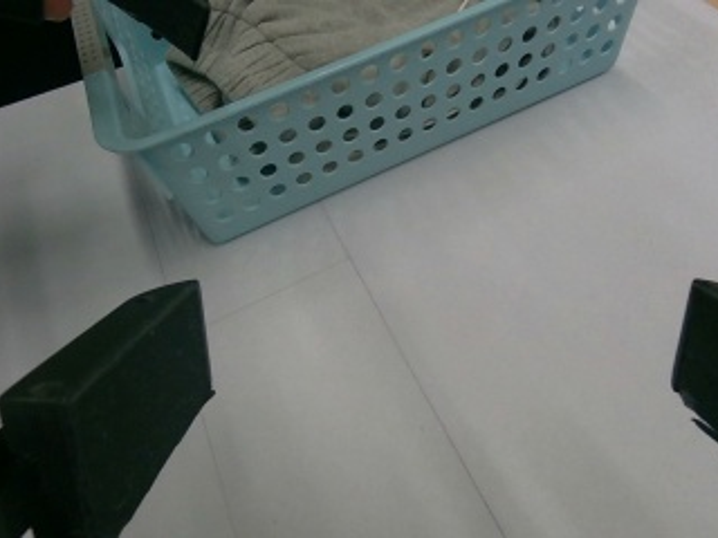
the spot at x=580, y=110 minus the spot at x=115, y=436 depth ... 0.214m
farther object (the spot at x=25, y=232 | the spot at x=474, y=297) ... the spot at x=25, y=232
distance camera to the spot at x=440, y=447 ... 0.195m
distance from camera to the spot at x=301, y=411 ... 0.213m
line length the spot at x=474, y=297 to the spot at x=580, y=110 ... 0.141m
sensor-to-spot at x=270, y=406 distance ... 0.216m
